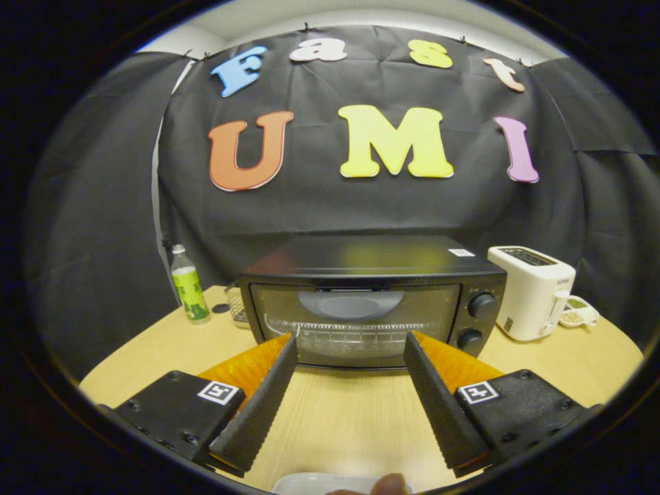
**Could you check which is nearer to the camera, the wooden table near [333, 419] or point [192, 206]? Answer in a sentence.**
I'd say the wooden table near [333, 419].

**How far away does point [397, 372] sit from the point where this was shot? Answer in a sentence.**
That's 28.7 cm.

**In terms of depth, which comes first from the camera: point [419, 262] or point [476, 162]? Tell me briefly.**
Point [419, 262], it seems.

